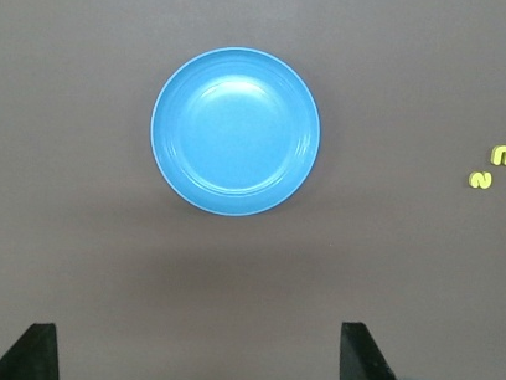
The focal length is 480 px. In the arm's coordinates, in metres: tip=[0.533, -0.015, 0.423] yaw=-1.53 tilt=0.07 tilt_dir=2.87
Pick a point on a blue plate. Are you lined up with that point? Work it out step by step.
Blue plate: pixel (233, 127)
Spot straight below the gripper: (230, 148)
Gap right in the image ≈ 0.005 m
Gap up in the image ≈ 0.025 m
Image right, in the arm's axes = (cos(yaw), sin(yaw)) = (cos(-1.53), sin(-1.53)) = (0.041, -0.999)
Image up, in the arm's axes = (-sin(yaw), cos(yaw)) = (0.999, 0.041)
Move = gap right × image right + gap up × image up = 0.005 × (0.041, -0.999) + 0.025 × (0.999, 0.041) = (0.025, -0.004) m
Goal = tip + move = (0.533, -0.015) + (0.025, -0.004) = (0.558, -0.019) m
Length of the move = √(0.025² + (-0.004)²) = 0.025 m
Lined up (within 0.02 m)? 0.025 ≥ 0.02, so no
